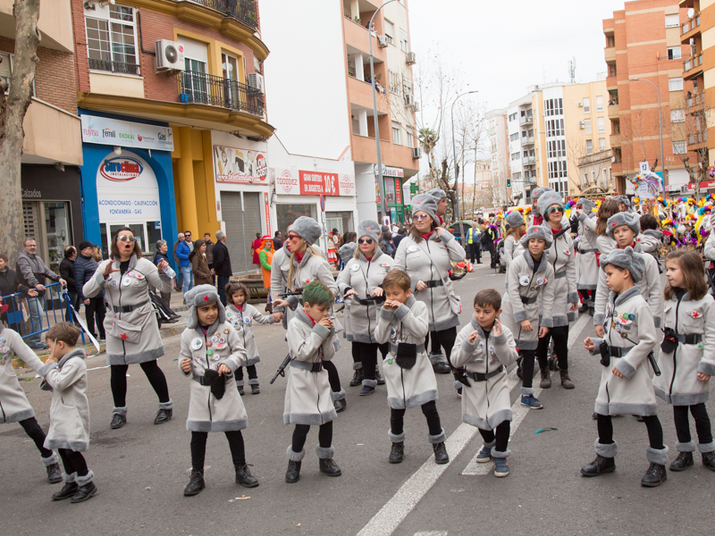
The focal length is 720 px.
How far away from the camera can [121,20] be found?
2131 cm

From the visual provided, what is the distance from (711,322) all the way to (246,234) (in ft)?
77.4

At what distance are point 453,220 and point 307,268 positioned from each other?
34.2 metres

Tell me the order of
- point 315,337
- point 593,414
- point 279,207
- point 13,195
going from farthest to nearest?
point 279,207 → point 13,195 → point 593,414 → point 315,337

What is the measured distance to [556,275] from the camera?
23.1ft

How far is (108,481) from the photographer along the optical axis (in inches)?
212

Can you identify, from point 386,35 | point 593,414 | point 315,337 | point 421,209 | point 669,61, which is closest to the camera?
point 315,337

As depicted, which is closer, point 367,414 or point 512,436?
point 512,436

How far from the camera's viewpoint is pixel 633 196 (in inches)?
784

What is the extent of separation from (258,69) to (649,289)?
2417 centimetres

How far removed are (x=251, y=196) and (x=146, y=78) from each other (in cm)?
726

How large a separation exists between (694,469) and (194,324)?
140 inches

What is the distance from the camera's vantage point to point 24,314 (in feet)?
36.3

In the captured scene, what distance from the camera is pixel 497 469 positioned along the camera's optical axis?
476 centimetres

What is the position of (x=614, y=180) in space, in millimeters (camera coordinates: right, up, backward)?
(26030, 8828, -71663)

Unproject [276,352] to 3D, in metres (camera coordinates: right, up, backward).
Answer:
(-1.22, -1.28, -10.94)

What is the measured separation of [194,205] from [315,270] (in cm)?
1797

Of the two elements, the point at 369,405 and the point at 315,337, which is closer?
the point at 315,337

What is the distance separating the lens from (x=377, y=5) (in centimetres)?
3946

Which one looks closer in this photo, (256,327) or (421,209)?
(421,209)

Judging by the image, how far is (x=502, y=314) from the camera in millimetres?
6903

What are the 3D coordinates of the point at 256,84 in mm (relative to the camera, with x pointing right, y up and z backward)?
(-3627, 6651, -26261)

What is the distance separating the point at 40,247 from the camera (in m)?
19.1
